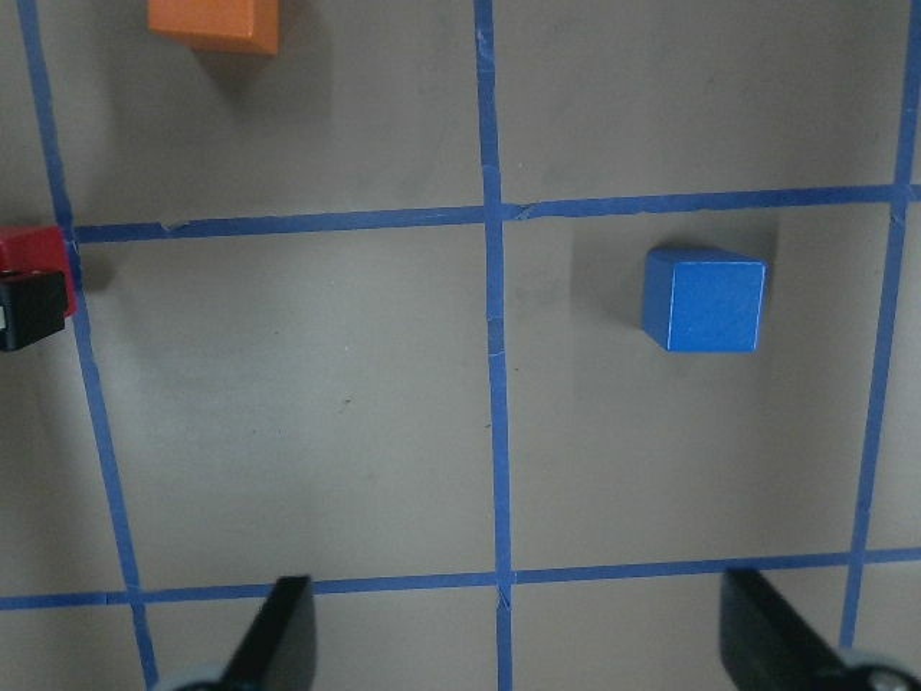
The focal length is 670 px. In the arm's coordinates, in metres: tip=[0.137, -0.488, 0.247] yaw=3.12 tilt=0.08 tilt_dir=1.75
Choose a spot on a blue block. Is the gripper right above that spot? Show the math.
Blue block: pixel (705, 294)
Where the gripper would land: (476, 362)
Offset right in the picture: about 0.118 m
Offset up in the picture: about 0.045 m
Picture right, in the arm's axes = (cos(yaw), sin(yaw)) = (cos(3.12), sin(3.12)) = (-1.000, 0.022)
Picture up, in the arm's axes = (-sin(yaw), cos(yaw)) = (-0.022, -1.000)
Move = offset right * picture right + offset up * picture up = 0.118 * (-1.000, 0.022) + 0.045 * (-0.022, -1.000) = (-0.119, -0.042) m
Goal = tip + move = (0.137, -0.488) + (-0.119, -0.042) = (0.018, -0.530) m
Distance to move = sqrt((-0.119)^2 + (-0.042)^2) = 0.126 m
Lined up (within 0.02 m)? 0.126 >= 0.02, so no
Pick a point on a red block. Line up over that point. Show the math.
Red block: pixel (26, 248)
Where the gripper would land: (476, 362)
Offset right in the picture: about -0.233 m
Offset up in the picture: about 0.077 m
Picture right, in the arm's axes = (cos(yaw), sin(yaw)) = (cos(3.12), sin(3.12)) = (-1.000, 0.022)
Picture up, in the arm's axes = (-sin(yaw), cos(yaw)) = (-0.022, -1.000)
Move = offset right * picture right + offset up * picture up = -0.233 * (-1.000, 0.022) + 0.077 * (-0.022, -1.000) = (0.231, -0.082) m
Goal = tip + move = (0.137, -0.488) + (0.231, -0.082) = (0.368, -0.570) m
Distance to move = sqrt(0.231^2 + (-0.082)^2) = 0.245 m
Lined up before moving (within 0.02 m)? 0.245 >= 0.02, so no
